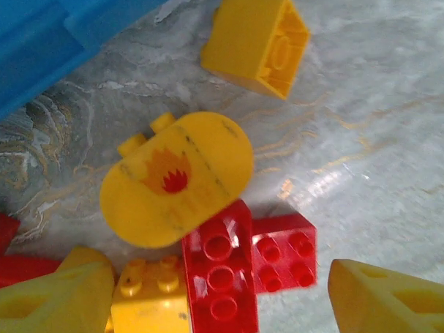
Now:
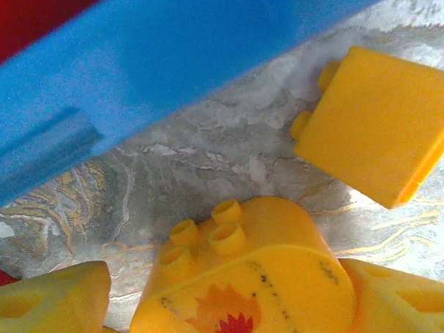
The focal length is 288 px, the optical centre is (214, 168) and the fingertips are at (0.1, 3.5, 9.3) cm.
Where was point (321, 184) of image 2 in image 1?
[230, 99]
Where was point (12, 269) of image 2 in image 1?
out of view
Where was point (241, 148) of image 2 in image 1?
[169, 78]
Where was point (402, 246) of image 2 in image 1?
[296, 139]
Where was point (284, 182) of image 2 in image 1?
[204, 100]
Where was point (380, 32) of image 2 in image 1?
out of view
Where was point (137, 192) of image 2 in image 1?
[96, 121]
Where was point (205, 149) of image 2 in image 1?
[144, 81]
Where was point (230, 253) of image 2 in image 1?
[163, 127]
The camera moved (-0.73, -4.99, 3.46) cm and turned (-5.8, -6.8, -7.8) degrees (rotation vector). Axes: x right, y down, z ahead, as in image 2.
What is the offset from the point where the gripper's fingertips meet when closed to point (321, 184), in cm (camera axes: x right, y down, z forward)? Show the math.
In image 1: (230, 99)
Lens distortion: small
With the camera's turn undone = (230, 99) rotated by (5.8, 6.8, 7.8) degrees = (277, 71)
Disparity in y = 71 − 184 = -113 px
Pixels from centre = 71 − 168 = -97 px
Depth = (focal length × move down − pixels from centre × move ahead) / disparity = (288 × (-4.99) − (-97) × 3.46) / (-113) = (-1437.12 − (-335.62)) / (-113) = -1101.5 / (-113) = 9.7 cm
Right of the camera = (x − centre x) × depth / focal length = (321 − 214) × 9.7 / 288 = 3.6 cm
Down from the camera = (y − centre y) × depth / focal length = (184 − 168) × 9.7 / 288 = 0.5 cm
Offset = (right, down, depth) − fingertips = (3.6, 0.5, 9.7) − (0.1, 3.5, 9.3) = (3.5, -3.0, 0.4) cm
Between the fingers? no
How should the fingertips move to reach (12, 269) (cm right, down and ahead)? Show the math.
In image 1: out of view, so can't triangulate
Depth by eye ≈ 11.1 cm
Right of the camera ≈ -7.9 cm
Down from the camera ≈ 4.0 cm
Offset = (right, down, depth) − fingertips = (-7.9, 4.0, 11.1) − (0.1, 3.5, 9.3) = (-8.0, 0.5, 1.8) cm
Between the fingers? no
